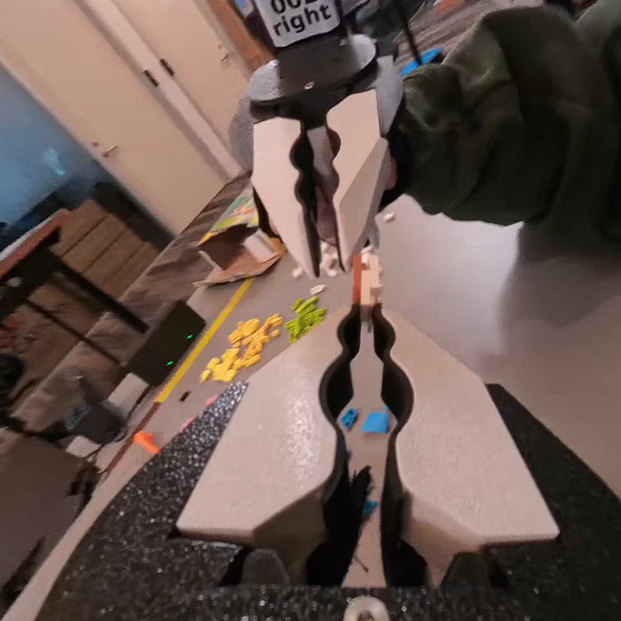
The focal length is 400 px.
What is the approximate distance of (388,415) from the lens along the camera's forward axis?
320mm

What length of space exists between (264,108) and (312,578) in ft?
0.953

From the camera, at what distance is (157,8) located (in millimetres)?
4446

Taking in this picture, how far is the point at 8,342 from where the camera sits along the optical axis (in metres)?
3.505

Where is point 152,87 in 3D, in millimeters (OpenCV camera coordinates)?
(-1465, -2114, 4298)

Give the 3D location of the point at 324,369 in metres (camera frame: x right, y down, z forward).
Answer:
(0.004, 0.015, 0.099)

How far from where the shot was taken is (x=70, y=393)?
9.935ft

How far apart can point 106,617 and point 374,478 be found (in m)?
0.260

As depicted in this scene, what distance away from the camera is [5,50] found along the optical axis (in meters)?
3.610

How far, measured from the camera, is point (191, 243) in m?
3.909

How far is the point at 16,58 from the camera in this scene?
364.8 cm

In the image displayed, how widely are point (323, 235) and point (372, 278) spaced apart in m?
0.118

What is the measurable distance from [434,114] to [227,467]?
26.9cm

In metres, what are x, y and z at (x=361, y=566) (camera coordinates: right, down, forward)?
(0.035, 0.170, 0.245)

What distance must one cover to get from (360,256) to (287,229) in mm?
36

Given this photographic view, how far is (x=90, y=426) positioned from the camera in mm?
573

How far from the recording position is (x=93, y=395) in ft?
1.883
